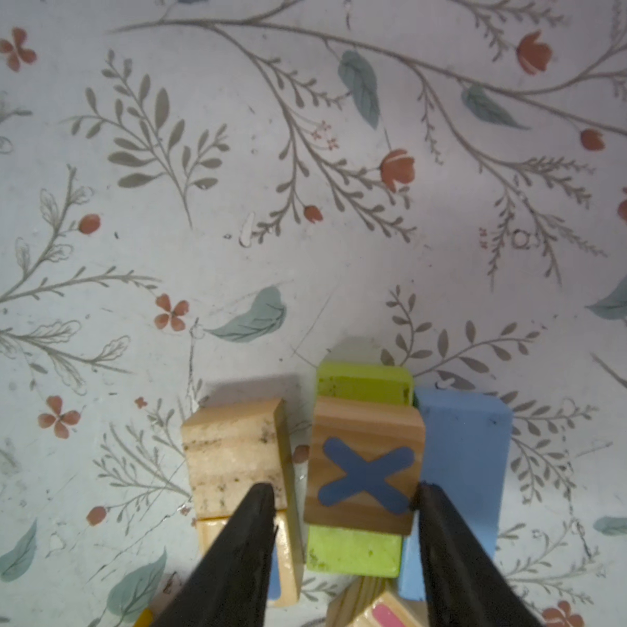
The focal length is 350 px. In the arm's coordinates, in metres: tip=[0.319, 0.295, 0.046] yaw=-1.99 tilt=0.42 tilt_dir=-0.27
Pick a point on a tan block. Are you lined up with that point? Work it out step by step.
Tan block: pixel (233, 451)
Spot straight below the gripper: (343, 503)
Gap right in the picture ≈ -0.035 m
Gap up in the picture ≈ 0.007 m
Picture right, in the arm's axes = (cos(yaw), sin(yaw)) = (cos(-1.99), sin(-1.99)) = (-0.407, -0.913)
Picture up, in the arm's axes = (-sin(yaw), cos(yaw)) = (0.913, -0.407)
Move = gap right × picture right + gap up × picture up = -0.035 × (-0.407, -0.913) + 0.007 × (0.913, -0.407) = (0.021, 0.029) m
New position = tip + move = (0.319, 0.295) + (0.021, 0.029) = (0.340, 0.324) m
Length of the move = √(0.021² + 0.029²) = 0.036 m
Lined up (within 0.02 m)? 0.036 ≥ 0.02, so no
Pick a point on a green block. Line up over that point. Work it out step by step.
Green block: pixel (360, 380)
Spot straight below the gripper: (343, 503)
Gap right in the picture ≈ 0.005 m
Gap up in the picture ≈ 0.028 m
Picture right, in the arm's axes = (cos(yaw), sin(yaw)) = (cos(-1.99), sin(-1.99)) = (-0.407, -0.913)
Picture up, in the arm's axes = (-sin(yaw), cos(yaw)) = (0.913, -0.407)
Move = gap right × picture right + gap up × picture up = 0.005 × (-0.407, -0.913) + 0.028 × (0.913, -0.407) = (0.024, -0.016) m
New position = tip + move = (0.319, 0.295) + (0.024, -0.016) = (0.343, 0.279) m
Length of the move = √(0.024² + (-0.016)²) = 0.029 m
Lined up already (within 0.02 m)? 0.029 ≥ 0.02, so no
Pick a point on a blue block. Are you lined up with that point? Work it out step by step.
Blue block: pixel (466, 434)
Spot straight below the gripper: (343, 503)
Gap right in the picture ≈ 0.037 m
Gap up in the picture ≈ 0.013 m
Picture right, in the arm's axes = (cos(yaw), sin(yaw)) = (cos(-1.99), sin(-1.99)) = (-0.407, -0.913)
Picture up, in the arm's axes = (-sin(yaw), cos(yaw)) = (0.913, -0.407)
Move = gap right × picture right + gap up × picture up = 0.037 × (-0.407, -0.913) + 0.013 × (0.913, -0.407) = (-0.003, -0.039) m
New position = tip + move = (0.319, 0.295) + (-0.003, -0.039) = (0.316, 0.256) m
Length of the move = √((-0.003)² + (-0.039)²) = 0.039 m
Lined up (within 0.02 m)? 0.039 ≥ 0.02, so no
